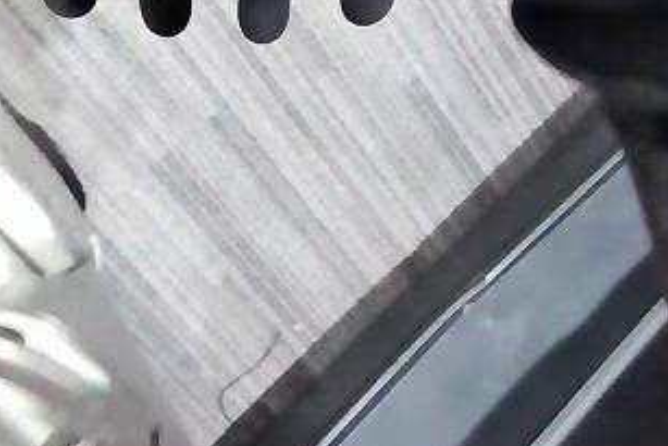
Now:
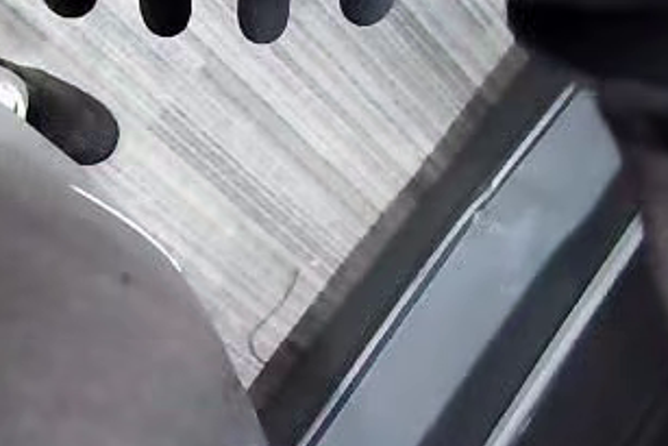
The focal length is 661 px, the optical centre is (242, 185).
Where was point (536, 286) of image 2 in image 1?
[519, 388]
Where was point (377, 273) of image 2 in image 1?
[359, 348]
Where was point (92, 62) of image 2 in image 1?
[103, 94]
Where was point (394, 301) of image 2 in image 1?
[371, 382]
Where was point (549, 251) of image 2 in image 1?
[537, 354]
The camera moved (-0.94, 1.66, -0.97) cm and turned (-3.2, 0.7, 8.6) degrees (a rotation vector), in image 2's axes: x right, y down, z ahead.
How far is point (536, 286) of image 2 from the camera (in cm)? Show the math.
Same point in image 1: (519, 388)
Lens distortion: small
Corrected for the turn = (519, 388) rotated by (3.2, -0.7, -8.6) degrees = (530, 305)
Shift in y = 305 - 286 = 19 px
Pixels from centre = 305 - 185 = 120 px
Depth = (focal length · move down - pixels from centre · move ahead) / shift = (661 · 1.66 - 120 · (-0.97)) / 19 = (1097.26 - (-116.4)) / 19 = 1213.66 / 19 = 63.9 cm
